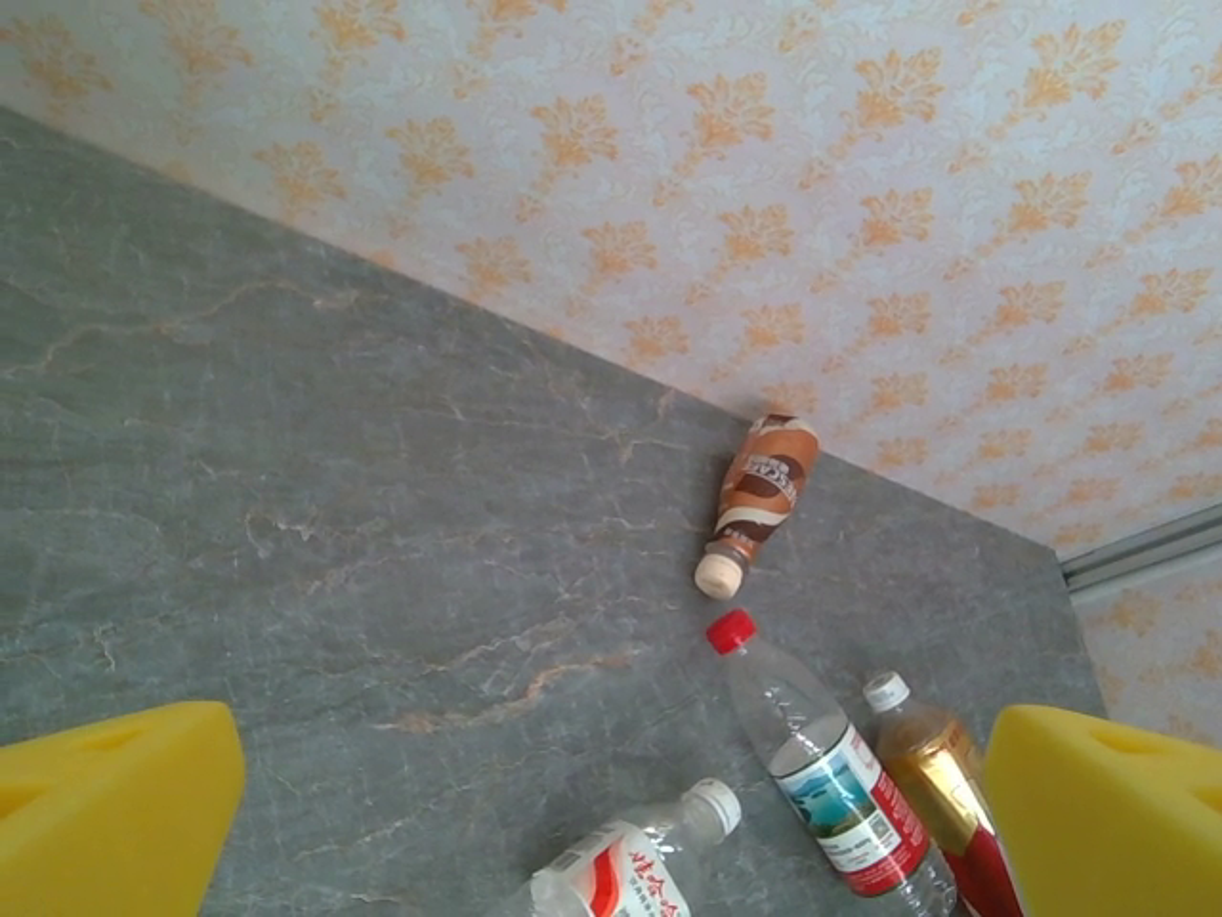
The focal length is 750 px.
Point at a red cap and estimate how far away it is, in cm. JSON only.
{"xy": [732, 629], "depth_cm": 50.3}
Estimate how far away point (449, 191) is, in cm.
50.5
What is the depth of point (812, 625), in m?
0.603
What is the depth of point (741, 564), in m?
0.549
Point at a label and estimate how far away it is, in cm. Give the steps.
Location: (846, 801)
Edge pixels: (819, 761), (902, 879)
Size in pixels = sqrt((902 - 819)^2 + (879 - 761)^2) = 144 px
Real size ≈ 8.8 cm
Distance = focal length * real size / size in pixels = 750 * 8.8 / 144 = 45.8 cm
